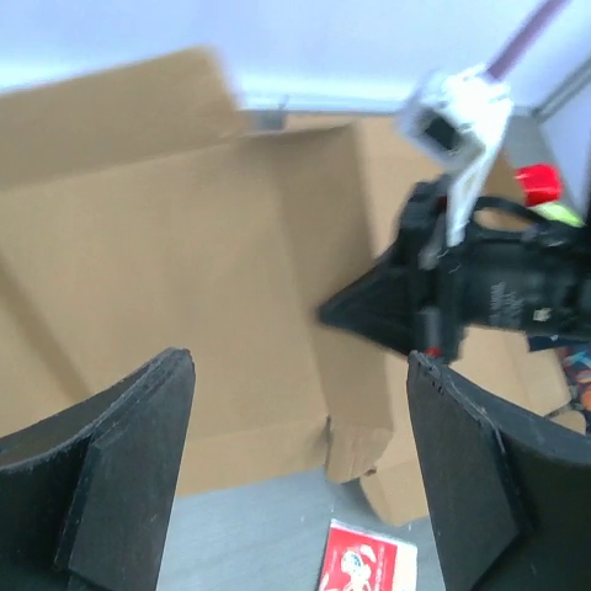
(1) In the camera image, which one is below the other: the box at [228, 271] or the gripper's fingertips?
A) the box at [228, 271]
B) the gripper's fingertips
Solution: B) the gripper's fingertips
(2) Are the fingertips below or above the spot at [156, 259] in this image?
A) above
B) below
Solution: B) below
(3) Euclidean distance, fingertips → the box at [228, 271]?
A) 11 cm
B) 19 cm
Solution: B) 19 cm
